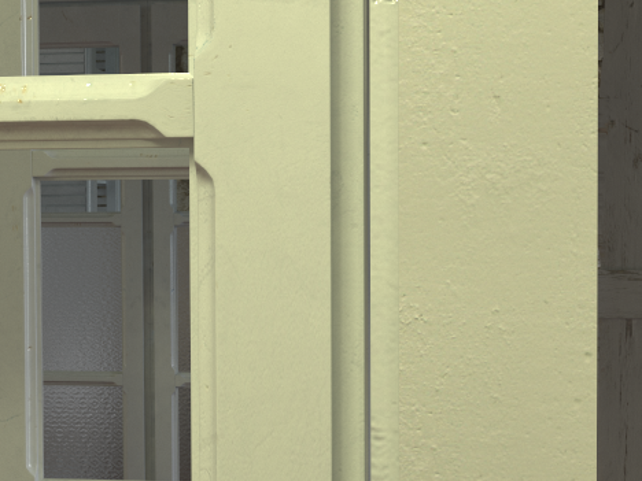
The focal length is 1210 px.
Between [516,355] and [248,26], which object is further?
[248,26]

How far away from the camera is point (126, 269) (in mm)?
3078

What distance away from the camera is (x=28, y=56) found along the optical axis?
1.56m

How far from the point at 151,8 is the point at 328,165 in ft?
8.13

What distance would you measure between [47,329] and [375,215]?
8.38 feet

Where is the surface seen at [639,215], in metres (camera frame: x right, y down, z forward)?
(0.77, -0.06, 3.03)

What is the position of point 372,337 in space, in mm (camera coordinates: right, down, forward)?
(28, 54, 679)

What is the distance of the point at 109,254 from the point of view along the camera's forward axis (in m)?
3.10

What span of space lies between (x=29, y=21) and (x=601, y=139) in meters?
1.81

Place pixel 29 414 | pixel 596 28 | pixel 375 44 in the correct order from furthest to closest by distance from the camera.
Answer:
pixel 29 414 → pixel 375 44 → pixel 596 28

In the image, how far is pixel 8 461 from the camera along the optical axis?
1.57 metres

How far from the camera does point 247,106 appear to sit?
26.7 inches

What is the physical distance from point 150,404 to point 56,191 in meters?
0.60

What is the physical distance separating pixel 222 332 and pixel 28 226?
3.09 ft

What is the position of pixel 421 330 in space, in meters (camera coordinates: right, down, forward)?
(0.05, 0.05, 0.64)

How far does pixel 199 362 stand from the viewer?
69 cm

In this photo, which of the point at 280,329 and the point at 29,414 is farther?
the point at 29,414

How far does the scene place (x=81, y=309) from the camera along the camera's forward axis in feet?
10.2

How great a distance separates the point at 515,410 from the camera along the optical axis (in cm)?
64

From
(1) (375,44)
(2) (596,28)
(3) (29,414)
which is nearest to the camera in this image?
(2) (596,28)

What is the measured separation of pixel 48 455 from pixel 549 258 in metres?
2.68

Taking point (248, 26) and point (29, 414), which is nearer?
point (248, 26)

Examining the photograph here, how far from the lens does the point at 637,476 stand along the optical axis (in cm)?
305
